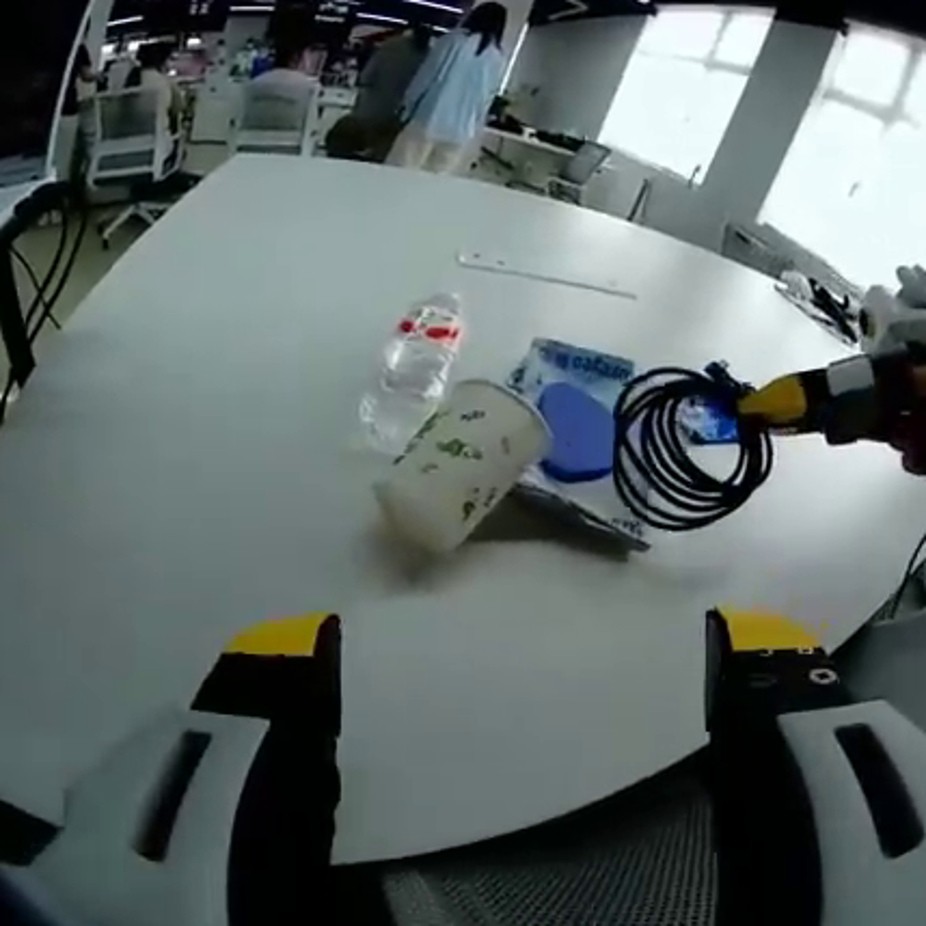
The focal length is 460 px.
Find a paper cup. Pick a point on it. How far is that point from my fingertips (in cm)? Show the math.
Where the fingertips would meet: pixel (515, 591), depth: about 12.4 cm
Paper cup: pixel (469, 454), depth: about 22.5 cm
Forward = object depth - fingertip depth = 22.5 - 12.4 = 10.1 cm
Right of the fingertips: about -2.5 cm
Down from the fingertips: about -3.2 cm
Total distance = sqrt(forward^2 + right^2 + down^2) = sqrt(10.1^2 + (-2.5)^2 + (-3.2)^2) = 10.9 cm
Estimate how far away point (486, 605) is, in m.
0.23
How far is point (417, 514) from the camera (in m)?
0.21
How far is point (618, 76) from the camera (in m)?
3.92
